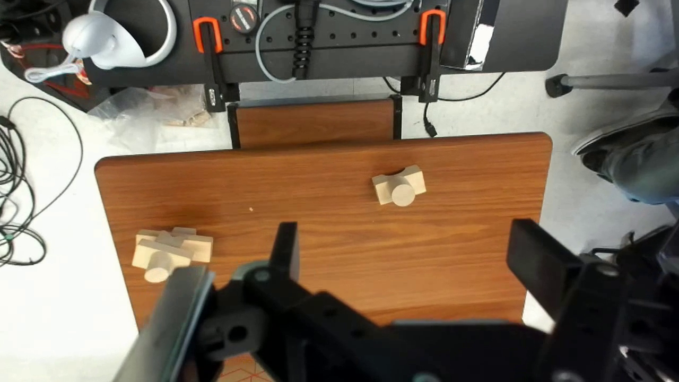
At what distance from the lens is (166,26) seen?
46.1 cm

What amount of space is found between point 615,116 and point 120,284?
182.4 centimetres

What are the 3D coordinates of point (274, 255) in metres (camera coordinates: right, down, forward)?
(-0.022, 0.021, 0.130)

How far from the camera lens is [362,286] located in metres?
0.593

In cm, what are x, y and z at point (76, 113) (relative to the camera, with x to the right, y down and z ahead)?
(-82.2, -24.5, 121.0)

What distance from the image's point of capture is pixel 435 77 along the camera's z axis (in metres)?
0.488

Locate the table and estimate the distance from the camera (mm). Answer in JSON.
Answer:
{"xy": [318, 182], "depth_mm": 526}

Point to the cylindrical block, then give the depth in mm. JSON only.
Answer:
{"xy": [402, 193], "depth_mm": 497}

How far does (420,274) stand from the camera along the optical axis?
59.0 cm

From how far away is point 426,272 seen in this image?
590mm

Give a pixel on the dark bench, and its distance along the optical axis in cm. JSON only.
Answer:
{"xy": [350, 61], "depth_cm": 49.3}

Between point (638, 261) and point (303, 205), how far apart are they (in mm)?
1378

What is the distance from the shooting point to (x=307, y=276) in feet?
1.897

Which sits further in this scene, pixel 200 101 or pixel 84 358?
pixel 84 358

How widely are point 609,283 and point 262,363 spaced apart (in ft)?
0.338

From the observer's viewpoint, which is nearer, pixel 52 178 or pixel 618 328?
pixel 618 328

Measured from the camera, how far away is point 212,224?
1.765 feet

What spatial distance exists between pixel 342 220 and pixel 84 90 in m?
0.901

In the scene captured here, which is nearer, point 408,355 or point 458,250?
point 408,355

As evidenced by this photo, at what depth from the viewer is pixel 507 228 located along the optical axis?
570 millimetres
